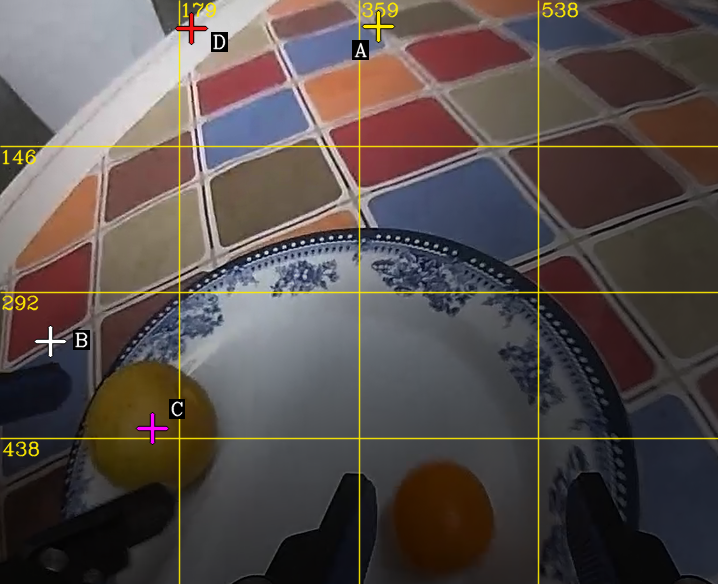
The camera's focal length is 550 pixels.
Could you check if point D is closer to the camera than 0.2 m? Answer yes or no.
no
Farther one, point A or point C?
point A
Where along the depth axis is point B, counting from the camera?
0.272 m
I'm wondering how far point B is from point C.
0.152 m
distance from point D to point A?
0.235 m
